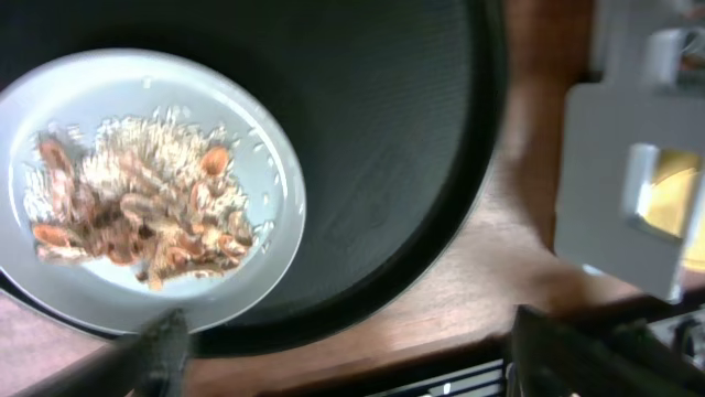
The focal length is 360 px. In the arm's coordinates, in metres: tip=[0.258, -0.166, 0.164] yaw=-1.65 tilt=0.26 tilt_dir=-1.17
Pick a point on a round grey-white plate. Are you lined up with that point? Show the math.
Round grey-white plate: at (94, 87)
Where the gripper would land: (298, 177)
Offset right in the picture ≈ -0.111 m
Offset up in the picture ≈ 0.056 m
Picture right, in the arm's axes = (cos(yaw), sin(yaw)) = (cos(-1.65), sin(-1.65)) = (-0.079, -0.997)
Picture up, in the arm's axes = (-sin(yaw), cos(yaw)) = (0.997, -0.079)
Move = offset right × picture right + offset up × picture up = -0.111 × (-0.079, -0.997) + 0.056 × (0.997, -0.079) = (0.065, 0.106) m
Target = tip + move = (0.258, -0.166) + (0.065, 0.106) = (0.323, -0.060) m
Length of the move = √(0.065² + 0.106²) = 0.124 m
Lined up (within 0.02 m)? 0.124 ≥ 0.02, so no
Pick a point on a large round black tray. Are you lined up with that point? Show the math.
Large round black tray: at (376, 73)
Where the gripper would land: (298, 177)
Offset right in the picture ≈ 0.057 m
Offset up in the picture ≈ 0.065 m
Picture right, in the arm's axes = (cos(yaw), sin(yaw)) = (cos(-1.65), sin(-1.65)) = (-0.079, -0.997)
Picture up, in the arm's axes = (-sin(yaw), cos(yaw)) = (0.997, -0.079)
Move = offset right × picture right + offset up × picture up = 0.057 × (-0.079, -0.997) + 0.065 × (0.997, -0.079) = (0.060, -0.062) m
Target = tip + move = (0.258, -0.166) + (0.060, -0.062) = (0.318, -0.228) m
Length of the move = √(0.060² + (-0.062)²) = 0.086 m
Lined up (within 0.02 m)? 0.086 ≥ 0.02, so no
